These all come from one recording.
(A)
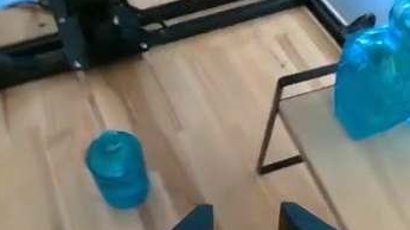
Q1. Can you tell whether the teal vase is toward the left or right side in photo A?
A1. right

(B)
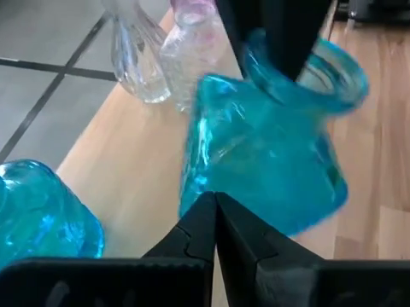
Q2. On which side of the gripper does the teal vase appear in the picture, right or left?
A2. left

